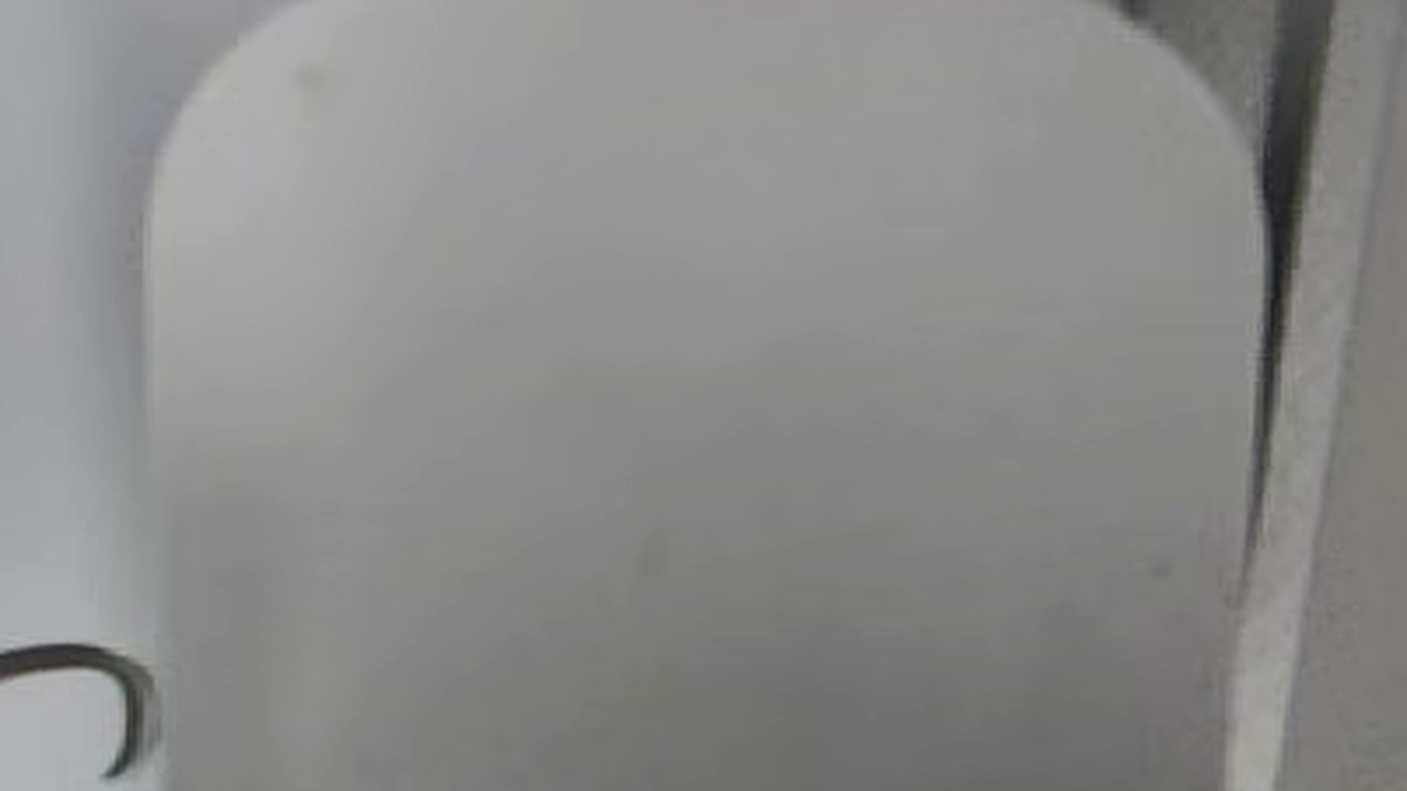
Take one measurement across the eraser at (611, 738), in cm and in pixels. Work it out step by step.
Physical size ≈ 6.0 cm
Edges: (169, 738), (1219, 738)
Size in pixels = 1219 − 169 = 1050 px
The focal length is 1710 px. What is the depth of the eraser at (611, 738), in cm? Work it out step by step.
Depth = focal length × physical size / size in pixels = 1710 × 6.0 / 1050 = 9.8 cm
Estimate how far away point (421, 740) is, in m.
0.097
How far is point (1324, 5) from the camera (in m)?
0.123
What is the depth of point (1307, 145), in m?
0.125
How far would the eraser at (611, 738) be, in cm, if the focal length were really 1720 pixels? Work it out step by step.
Depth = focal length × physical size / size in pixels = 1720 × 6.0 / 1050 = 9.8 cm
